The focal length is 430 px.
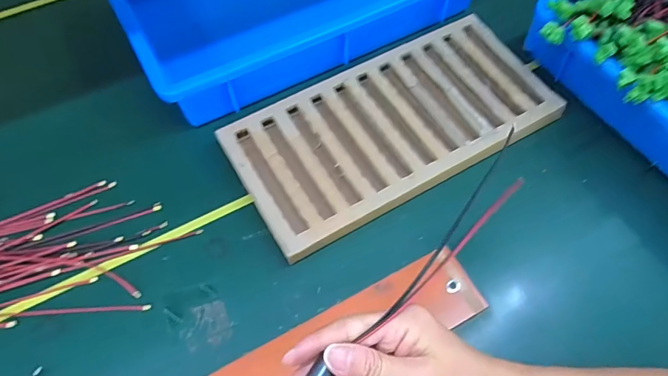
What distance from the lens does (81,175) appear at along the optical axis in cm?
49.9

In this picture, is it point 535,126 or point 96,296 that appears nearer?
point 96,296

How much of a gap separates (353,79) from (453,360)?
34.1 centimetres

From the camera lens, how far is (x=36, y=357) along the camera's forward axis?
40.1cm

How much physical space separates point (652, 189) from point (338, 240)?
13.47 inches

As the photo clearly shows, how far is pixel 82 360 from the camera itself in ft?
1.289

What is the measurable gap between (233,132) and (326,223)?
151 millimetres

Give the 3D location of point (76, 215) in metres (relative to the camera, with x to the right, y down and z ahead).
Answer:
(-0.271, 0.030, 0.472)

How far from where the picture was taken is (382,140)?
48.1 cm

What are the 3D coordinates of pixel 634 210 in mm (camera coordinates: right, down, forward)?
(317, 24, 441)

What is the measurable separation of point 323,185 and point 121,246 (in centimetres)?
21.3

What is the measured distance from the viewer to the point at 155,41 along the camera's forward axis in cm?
58.3

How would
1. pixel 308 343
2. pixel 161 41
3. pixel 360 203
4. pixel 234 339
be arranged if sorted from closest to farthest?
pixel 308 343, pixel 234 339, pixel 360 203, pixel 161 41

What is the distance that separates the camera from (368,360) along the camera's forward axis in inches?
10.89

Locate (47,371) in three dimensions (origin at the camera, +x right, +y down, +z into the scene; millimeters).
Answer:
(-253, 163, 388)

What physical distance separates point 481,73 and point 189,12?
40.2 centimetres

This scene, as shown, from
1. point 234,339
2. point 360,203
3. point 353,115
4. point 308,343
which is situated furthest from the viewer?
point 353,115

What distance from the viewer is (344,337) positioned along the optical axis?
282 millimetres

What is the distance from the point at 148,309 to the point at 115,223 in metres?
0.105

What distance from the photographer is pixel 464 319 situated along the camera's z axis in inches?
15.49

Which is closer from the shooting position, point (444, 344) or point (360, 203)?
point (444, 344)

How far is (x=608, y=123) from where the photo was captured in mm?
480

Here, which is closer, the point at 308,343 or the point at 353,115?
the point at 308,343
